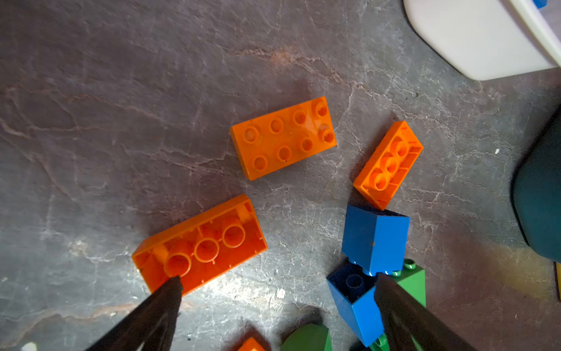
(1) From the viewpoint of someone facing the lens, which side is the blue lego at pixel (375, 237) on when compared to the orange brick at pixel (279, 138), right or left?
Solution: Left
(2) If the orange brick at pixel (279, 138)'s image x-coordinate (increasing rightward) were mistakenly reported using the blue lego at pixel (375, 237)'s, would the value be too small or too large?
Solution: Too large
